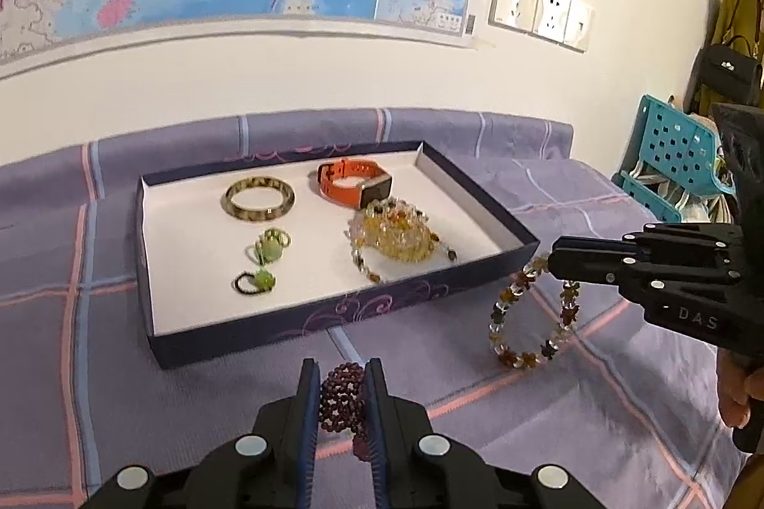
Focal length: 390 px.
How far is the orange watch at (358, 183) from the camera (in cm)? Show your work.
Actual size ≈ 6.7 cm
Edges: (318, 181), (391, 186)
Size in pixels = sqrt((391 - 318)^2 + (186 - 181)^2) = 73 px
Distance from the camera = focal length * actual size / size in pixels = 390 * 6.7 / 73 = 35.8 cm
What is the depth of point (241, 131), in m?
0.387
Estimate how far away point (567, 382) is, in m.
0.227
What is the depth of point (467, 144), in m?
0.516
